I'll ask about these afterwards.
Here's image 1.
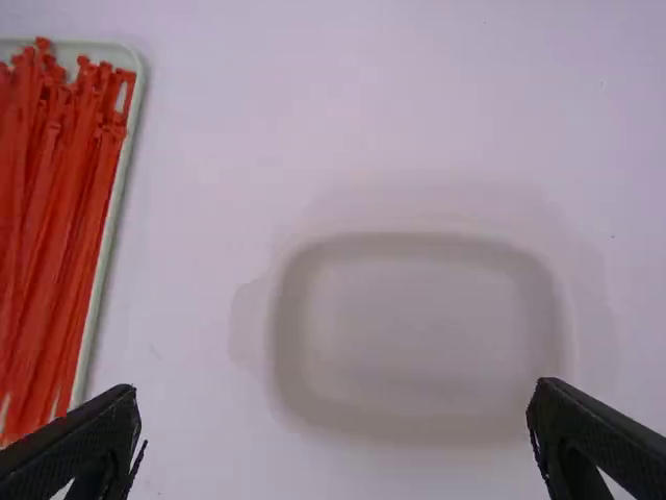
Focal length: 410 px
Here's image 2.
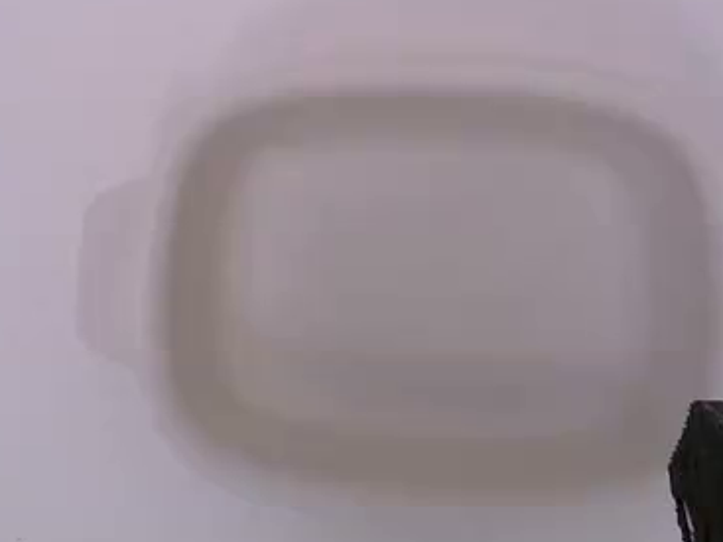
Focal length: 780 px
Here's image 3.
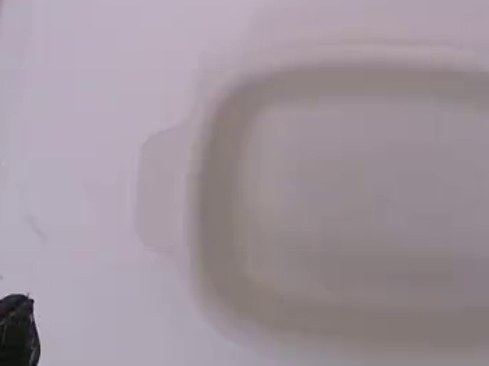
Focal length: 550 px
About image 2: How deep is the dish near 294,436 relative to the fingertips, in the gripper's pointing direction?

14.7 centimetres

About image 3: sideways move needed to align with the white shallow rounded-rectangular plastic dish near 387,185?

4.6 centimetres right

